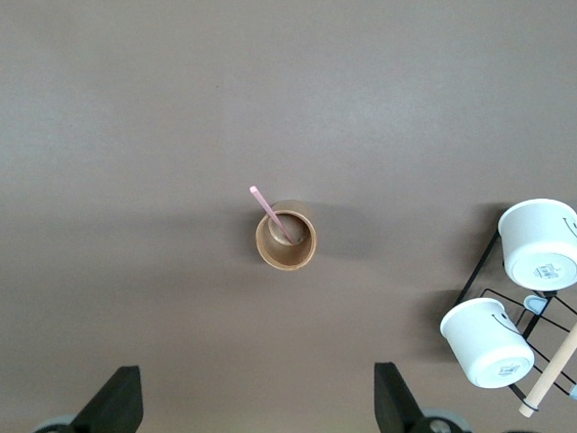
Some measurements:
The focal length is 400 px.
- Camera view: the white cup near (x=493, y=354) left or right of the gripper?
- Right
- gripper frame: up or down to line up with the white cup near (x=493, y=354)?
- Down
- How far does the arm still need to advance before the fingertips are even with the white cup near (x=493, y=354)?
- Roughly 31.0cm
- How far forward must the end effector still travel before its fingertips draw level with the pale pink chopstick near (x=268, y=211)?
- Roughly 34.5cm
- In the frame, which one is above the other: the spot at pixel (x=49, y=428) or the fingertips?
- The fingertips
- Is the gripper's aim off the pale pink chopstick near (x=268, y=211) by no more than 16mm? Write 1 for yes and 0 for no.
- 0
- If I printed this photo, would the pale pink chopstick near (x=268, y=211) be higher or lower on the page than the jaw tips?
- Higher
